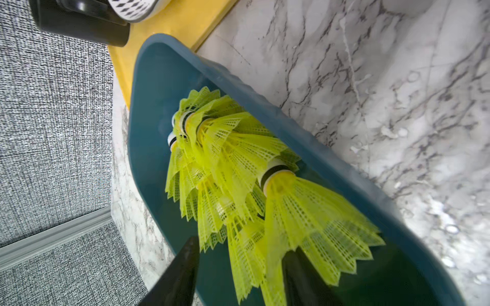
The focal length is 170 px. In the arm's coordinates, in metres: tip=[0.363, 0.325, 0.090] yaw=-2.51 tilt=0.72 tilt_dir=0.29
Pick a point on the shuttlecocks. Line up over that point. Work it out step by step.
Shuttlecocks: pixel (238, 159)
Where the gripper would land: (294, 193)
Error right in the image ≈ -0.022 m
Error up in the image ≈ 0.037 m
Image right, in the arm's axes = (cos(yaw), sin(yaw)) = (cos(-2.51), sin(-2.51)) = (-0.807, -0.590)
Image up, in the arm's axes = (-sin(yaw), cos(yaw)) = (0.590, -0.807)
Move = error right * image right + error up * image up = -0.022 * (-0.807, -0.590) + 0.037 * (0.590, -0.807) = (0.040, -0.017) m
New position = tip + move = (0.363, 0.325) + (0.040, -0.017) = (0.403, 0.308) m
Length of the move = sqrt(0.040^2 + (-0.017)^2) = 0.043 m
Lined up to begin with (within 0.02 m)? 0.043 >= 0.02, so no
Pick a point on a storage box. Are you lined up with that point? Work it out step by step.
Storage box: pixel (148, 105)
Where the gripper would land: (294, 193)
Error right in the image ≈ -0.147 m
Error up in the image ≈ 0.069 m
Image right, in the arm's axes = (cos(yaw), sin(yaw)) = (cos(-2.51), sin(-2.51)) = (-0.807, -0.590)
Image up, in the arm's axes = (-sin(yaw), cos(yaw)) = (0.590, -0.807)
Move = error right * image right + error up * image up = -0.147 * (-0.807, -0.590) + 0.069 * (0.590, -0.807) = (0.159, 0.031) m
New position = tip + move = (0.363, 0.325) + (0.159, 0.031) = (0.522, 0.356) m
Length of the move = sqrt(0.159^2 + 0.031^2) = 0.162 m
Lined up (within 0.02 m)? 0.162 >= 0.02, so no
